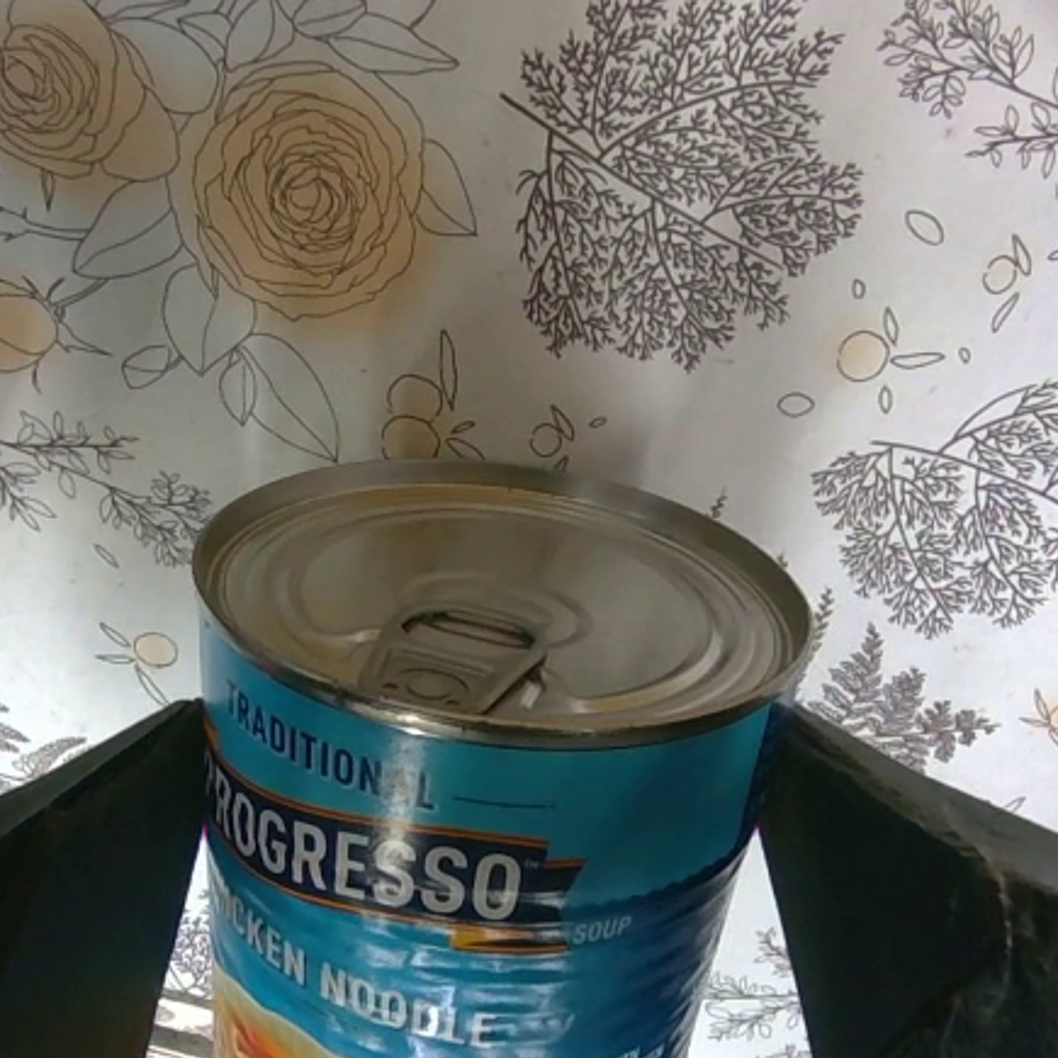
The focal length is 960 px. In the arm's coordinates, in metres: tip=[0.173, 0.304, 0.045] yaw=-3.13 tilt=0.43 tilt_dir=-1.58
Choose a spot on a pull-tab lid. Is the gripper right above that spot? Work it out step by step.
Pull-tab lid: at (490, 601)
Going straight down, the gripper lands at: (481, 713)
Offset right in the image ≈ 0.001 m
Offset up in the image ≈ 0.024 m
Image right, in the arm's axes = (cos(yaw), sin(yaw)) = (cos(-3.13), sin(-3.13)) = (-1.000, -0.012)
Image up, in the arm's axes = (-sin(yaw), cos(yaw)) = (0.012, -1.000)
Move = offset right × image right + offset up × image up = 0.001 × (-1.000, -0.012) + 0.024 × (0.012, -1.000) = (-0.001, -0.024) m
Target = tip + move = (0.173, 0.304) + (-0.001, -0.024) = (0.172, 0.280) m
Distance to move = √((-0.001)² + (-0.024)²) = 0.024 m
Lined up (within 0.02 m)? 0.024 ≥ 0.02, so no
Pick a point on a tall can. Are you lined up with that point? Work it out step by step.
Tall can: at (494, 682)
Going straight down, the gripper lands at: (481, 713)
Offset right in the image ≈ 0.002 m
Offset up in the image ≈ 0.022 m
Image right, in the arm's axes = (cos(yaw), sin(yaw)) = (cos(-3.13), sin(-3.13)) = (-1.000, -0.012)
Image up, in the arm's axes = (-sin(yaw), cos(yaw)) = (0.012, -1.000)
Move = offset right × image right + offset up × image up = 0.002 × (-1.000, -0.012) + 0.022 × (0.012, -1.000) = (-0.002, -0.022) m
Target = tip + move = (0.173, 0.304) + (-0.002, -0.022) = (0.171, 0.282) m
Distance to move = √((-0.002)² + (-0.022)²) = 0.022 m
Lined up (within 0.02 m)? 0.022 ≥ 0.02, so no
